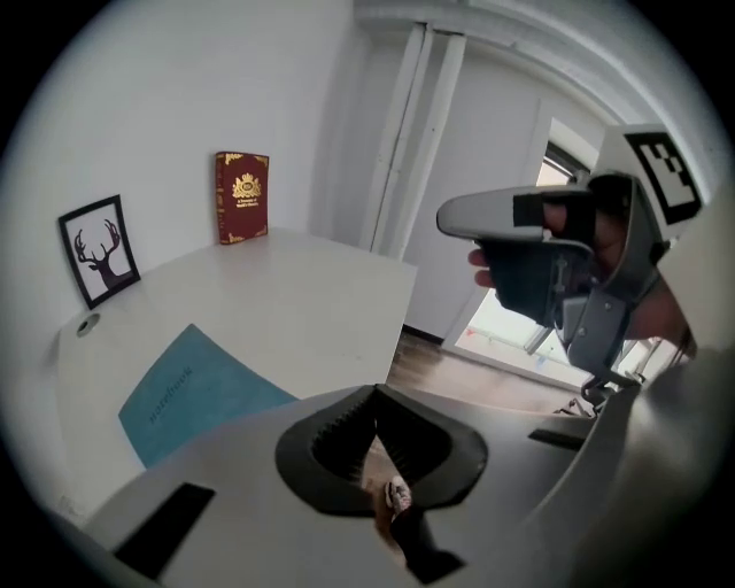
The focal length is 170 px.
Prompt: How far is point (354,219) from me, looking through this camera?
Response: 102.1 cm

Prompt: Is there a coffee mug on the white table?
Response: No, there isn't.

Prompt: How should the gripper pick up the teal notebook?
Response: Slide a jaw under one edge and pinch the covers gently so they don't bend or crease.

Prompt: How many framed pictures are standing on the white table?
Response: Just one

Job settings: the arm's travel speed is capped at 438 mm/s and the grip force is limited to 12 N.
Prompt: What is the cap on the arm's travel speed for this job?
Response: 438 mm/s

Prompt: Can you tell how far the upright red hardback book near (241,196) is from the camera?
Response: 41.3 cm

